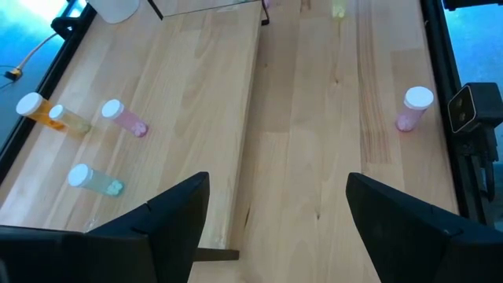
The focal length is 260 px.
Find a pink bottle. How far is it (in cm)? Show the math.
Position in the image: (114, 111)
Edges: (105, 105), (147, 130)
Apparent span = √((147 − 105)² + (130 − 105)²) = 49 px
True span ≈ 6.5 cm
Depth = focal length × true span ÷ apparent span = 260 × 6.5 ÷ 49 = 34.5 cm
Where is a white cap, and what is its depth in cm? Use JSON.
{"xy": [418, 101], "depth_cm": 27.0}
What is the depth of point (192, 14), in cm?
46.2
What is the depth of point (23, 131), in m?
0.51
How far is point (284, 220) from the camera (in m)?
0.31
